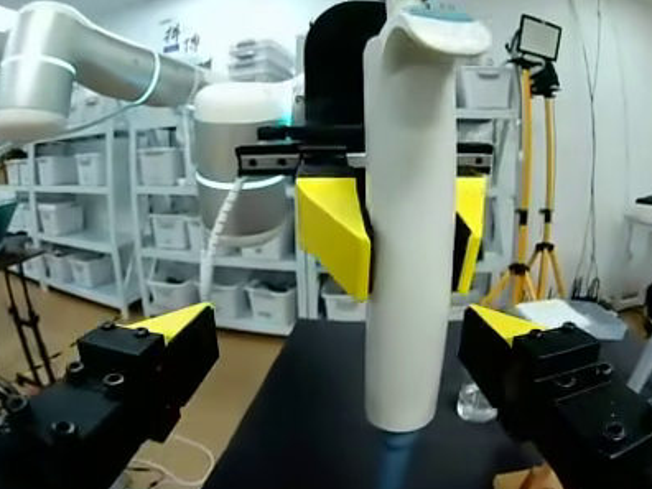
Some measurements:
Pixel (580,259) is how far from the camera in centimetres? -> I'd estimate 213 centimetres.
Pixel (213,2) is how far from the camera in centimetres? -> I'd estimate 216 centimetres.
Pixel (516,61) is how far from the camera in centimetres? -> I'd estimate 137 centimetres.
